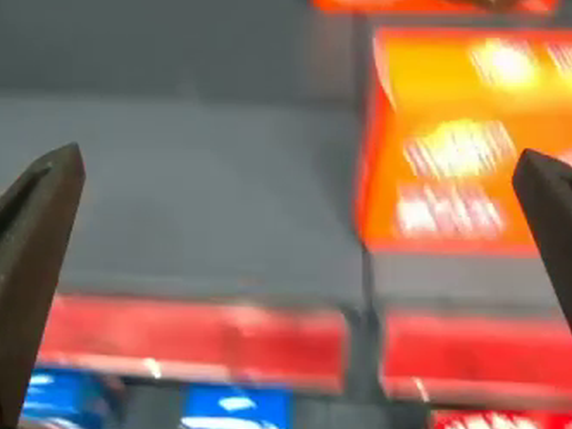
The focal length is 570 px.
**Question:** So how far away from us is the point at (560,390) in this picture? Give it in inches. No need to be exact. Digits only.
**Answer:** 12

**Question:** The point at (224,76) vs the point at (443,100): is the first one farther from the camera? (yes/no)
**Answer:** Yes.

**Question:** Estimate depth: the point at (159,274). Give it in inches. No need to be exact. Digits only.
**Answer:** 11

